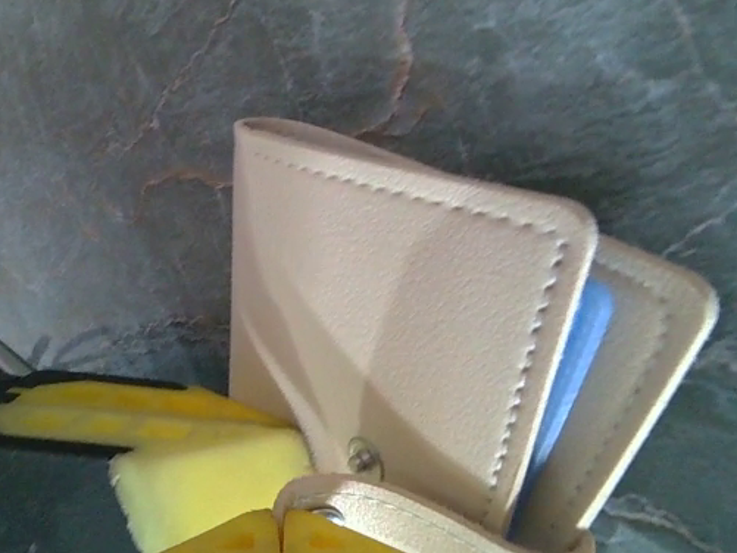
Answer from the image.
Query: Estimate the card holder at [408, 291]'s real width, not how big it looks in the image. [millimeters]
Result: approximately 76 mm
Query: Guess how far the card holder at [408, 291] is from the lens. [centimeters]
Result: approximately 8.3 cm
